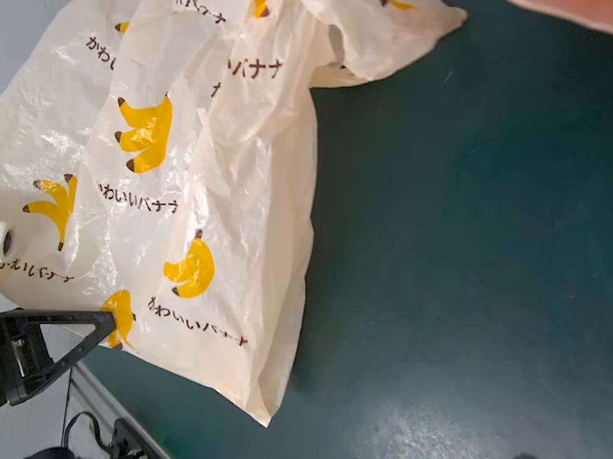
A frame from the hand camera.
Find the distance between pixel x=246, y=136 and the camera.
25.8 cm
What's the range from the camera to pixel x=335, y=377?
33.1 cm
how much further is pixel x=91, y=25 than pixel x=258, y=230 from the cam
6.9 cm
What's the camera's distance to pixel x=576, y=101?
23.8 cm
How far away does pixel x=170, y=156 sit from the point where this was shot?
30.5 cm
what depth is pixel x=55, y=224 at
35.2 cm
